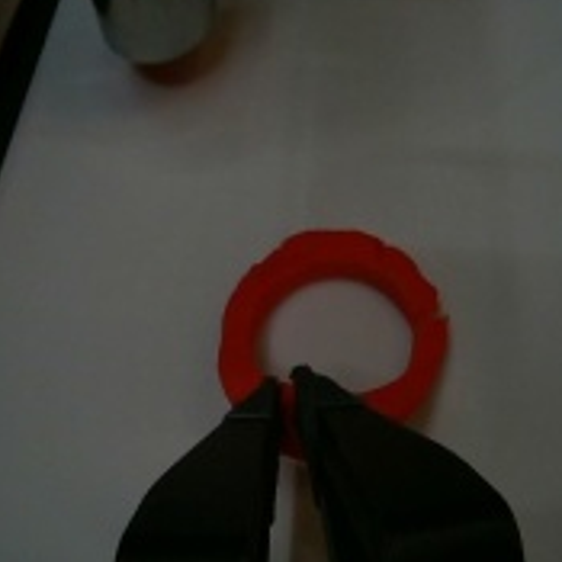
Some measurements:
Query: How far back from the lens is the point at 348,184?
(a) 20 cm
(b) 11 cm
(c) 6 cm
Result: a
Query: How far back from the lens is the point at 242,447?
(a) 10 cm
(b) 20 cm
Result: a
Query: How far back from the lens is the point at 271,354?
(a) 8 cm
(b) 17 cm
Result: b
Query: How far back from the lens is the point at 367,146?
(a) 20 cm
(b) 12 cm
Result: a
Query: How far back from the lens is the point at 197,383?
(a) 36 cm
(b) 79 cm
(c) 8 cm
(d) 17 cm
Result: d
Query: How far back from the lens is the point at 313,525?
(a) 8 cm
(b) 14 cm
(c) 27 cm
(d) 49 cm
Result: b
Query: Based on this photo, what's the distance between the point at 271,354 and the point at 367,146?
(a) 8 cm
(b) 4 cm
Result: a
